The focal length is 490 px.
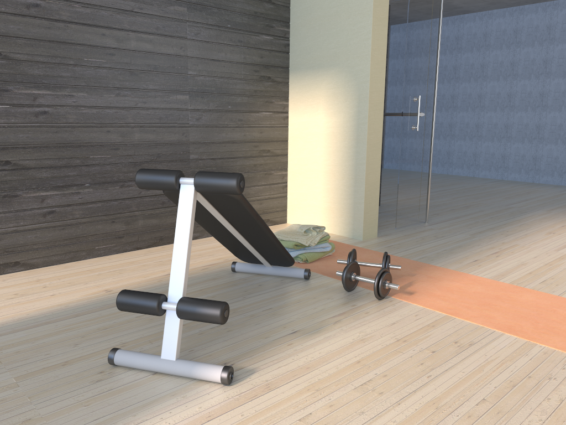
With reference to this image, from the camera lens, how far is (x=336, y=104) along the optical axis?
3.97 m

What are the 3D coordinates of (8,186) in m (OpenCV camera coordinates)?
(-1.64, -0.16, 2.92)

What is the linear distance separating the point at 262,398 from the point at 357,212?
244 centimetres

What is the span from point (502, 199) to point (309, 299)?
14.5 ft

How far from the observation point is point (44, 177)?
120 inches

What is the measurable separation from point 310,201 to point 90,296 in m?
2.18

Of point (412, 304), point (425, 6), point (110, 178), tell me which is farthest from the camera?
point (425, 6)

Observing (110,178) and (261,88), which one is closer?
(110,178)

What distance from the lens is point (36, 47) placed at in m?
2.92

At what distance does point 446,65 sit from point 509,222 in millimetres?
4919

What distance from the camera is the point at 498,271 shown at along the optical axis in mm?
3176

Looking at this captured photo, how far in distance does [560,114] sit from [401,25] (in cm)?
429

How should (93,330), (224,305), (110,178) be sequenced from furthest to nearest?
(110,178), (93,330), (224,305)

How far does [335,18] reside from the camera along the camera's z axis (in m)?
3.88

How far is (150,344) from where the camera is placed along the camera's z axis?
2086mm

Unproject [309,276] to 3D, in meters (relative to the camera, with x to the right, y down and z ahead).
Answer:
(0.16, 0.38, 2.94)

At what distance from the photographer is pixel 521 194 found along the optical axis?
6.60 meters

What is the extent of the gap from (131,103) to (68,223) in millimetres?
908

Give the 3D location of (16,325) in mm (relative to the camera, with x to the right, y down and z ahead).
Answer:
(-1227, 520, 2255)

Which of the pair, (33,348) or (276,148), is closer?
(33,348)

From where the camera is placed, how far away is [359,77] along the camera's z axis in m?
3.77

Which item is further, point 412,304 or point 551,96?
point 551,96

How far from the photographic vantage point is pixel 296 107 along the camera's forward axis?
4.31m
